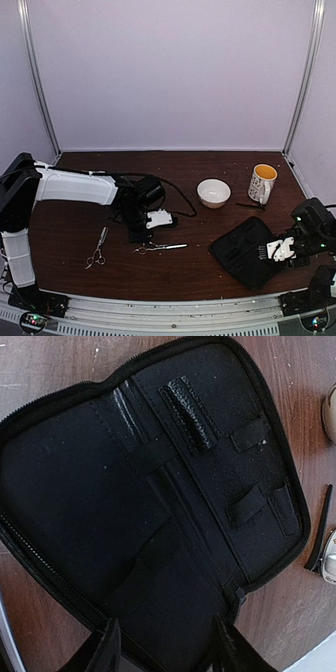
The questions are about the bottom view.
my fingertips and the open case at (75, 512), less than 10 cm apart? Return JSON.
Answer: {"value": true}
